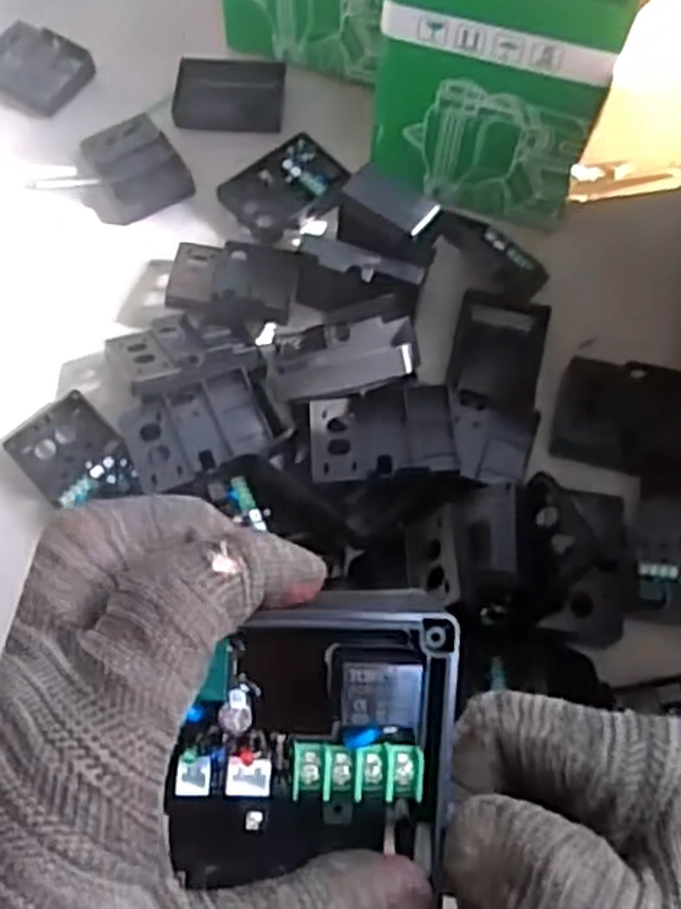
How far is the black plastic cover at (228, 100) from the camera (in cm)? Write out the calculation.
Edges: (172, 93), (284, 97)
Actual span ≈ 12.5 cm
Span in pixels = √((284 - 172)² + (97 - 93)²) = 112 px
Focal length ≈ 870 px
Distance = focal length · actual span / span in pixels = 870 · 12.5 / 112 = 97.1 cm
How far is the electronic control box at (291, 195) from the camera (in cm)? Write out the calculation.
Edges: (238, 222), (336, 158)
Actual span ≈ 12.6 cm
Span in pixels = √((336 - 238)² + (222 - 158)²) = 117 px
Distance = focal length · actual span / span in pixels = 870 · 12.6 / 117 = 93.7 cm
